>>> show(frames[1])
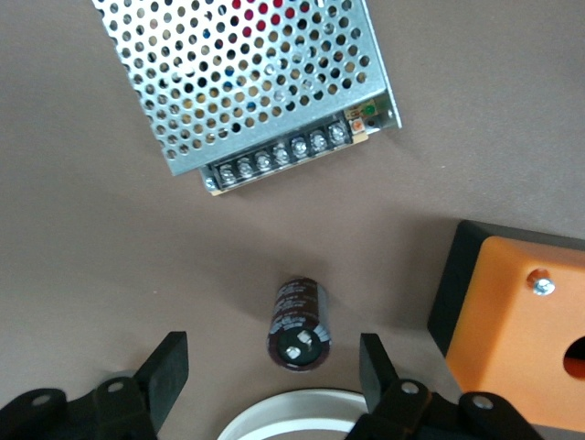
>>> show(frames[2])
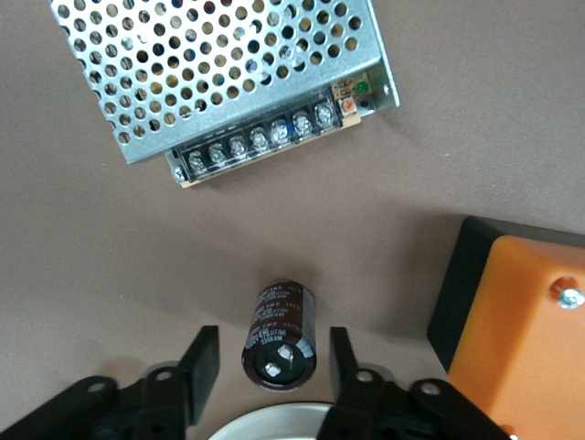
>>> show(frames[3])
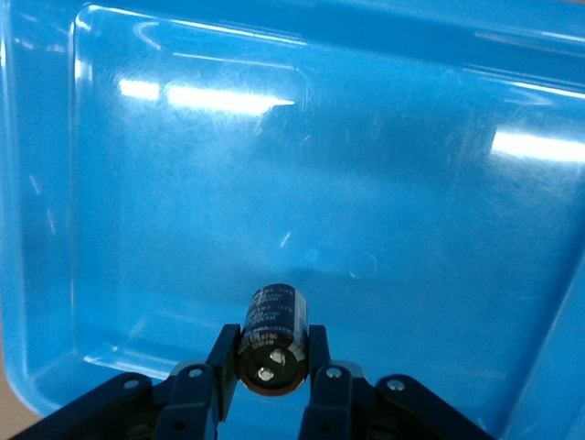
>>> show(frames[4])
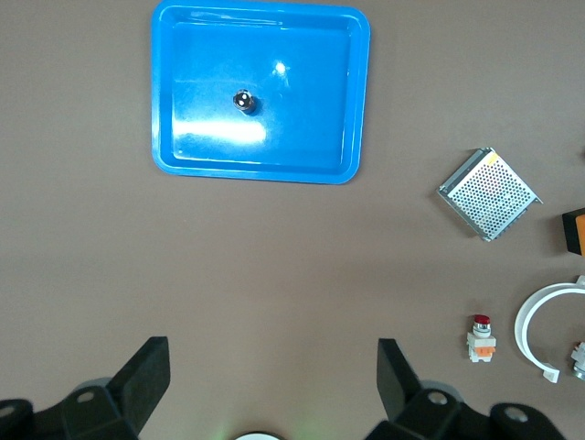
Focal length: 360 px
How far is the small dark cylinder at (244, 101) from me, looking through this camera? 53.1 cm
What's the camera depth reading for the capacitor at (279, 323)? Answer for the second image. 14.2 cm
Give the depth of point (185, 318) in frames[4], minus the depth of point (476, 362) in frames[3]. 43.1 cm
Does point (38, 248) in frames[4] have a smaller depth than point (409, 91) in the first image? no
